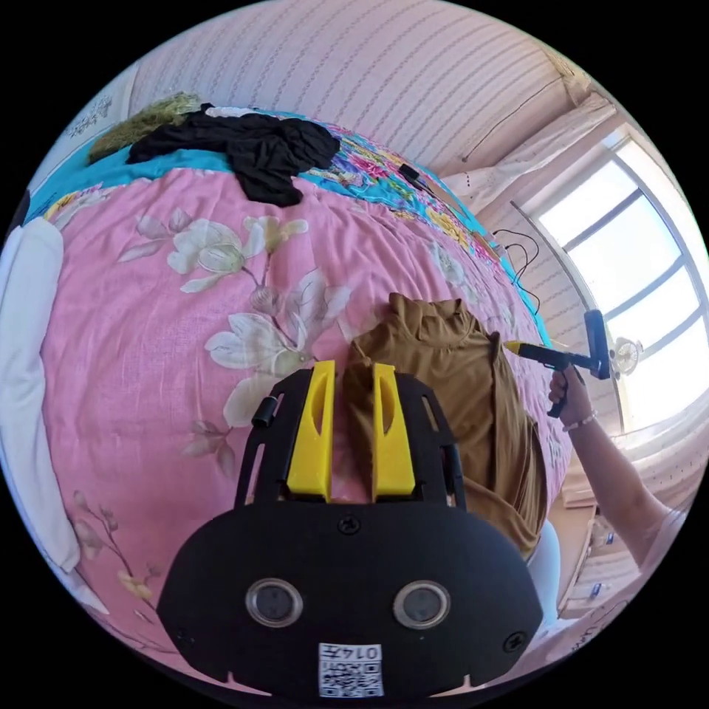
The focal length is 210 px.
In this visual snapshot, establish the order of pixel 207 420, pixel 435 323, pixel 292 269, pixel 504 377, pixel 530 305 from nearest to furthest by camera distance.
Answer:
pixel 207 420 < pixel 292 269 < pixel 435 323 < pixel 504 377 < pixel 530 305

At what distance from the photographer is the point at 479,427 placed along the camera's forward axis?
248 millimetres

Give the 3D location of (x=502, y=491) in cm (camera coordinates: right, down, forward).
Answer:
(21.5, 19.0, 22.4)

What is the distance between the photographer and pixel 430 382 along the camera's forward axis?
24.0 centimetres

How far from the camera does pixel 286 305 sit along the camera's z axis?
19.1 centimetres

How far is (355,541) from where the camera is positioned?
0.041 m

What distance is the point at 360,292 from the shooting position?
0.774 feet

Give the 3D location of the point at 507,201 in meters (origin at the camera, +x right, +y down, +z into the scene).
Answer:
(1.271, -1.349, 1.146)

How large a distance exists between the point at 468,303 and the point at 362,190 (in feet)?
1.173

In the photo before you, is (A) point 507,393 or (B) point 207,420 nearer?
(B) point 207,420

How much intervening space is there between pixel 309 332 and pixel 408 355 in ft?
0.374

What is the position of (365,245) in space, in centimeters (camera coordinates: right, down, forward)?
(1.4, -16.5, 26.9)

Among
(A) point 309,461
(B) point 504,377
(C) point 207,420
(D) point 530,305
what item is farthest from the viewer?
(D) point 530,305

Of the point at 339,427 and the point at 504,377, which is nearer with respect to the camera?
the point at 339,427

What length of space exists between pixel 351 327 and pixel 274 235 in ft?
0.466

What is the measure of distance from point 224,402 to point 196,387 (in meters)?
0.024

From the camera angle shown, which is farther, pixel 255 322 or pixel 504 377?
pixel 504 377

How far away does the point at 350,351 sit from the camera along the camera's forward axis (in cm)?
20.9

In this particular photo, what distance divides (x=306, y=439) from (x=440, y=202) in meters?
1.024

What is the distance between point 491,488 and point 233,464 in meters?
0.305

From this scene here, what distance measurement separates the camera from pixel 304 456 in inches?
2.73

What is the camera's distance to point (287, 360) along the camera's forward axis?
6.86 inches

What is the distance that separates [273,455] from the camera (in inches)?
2.69
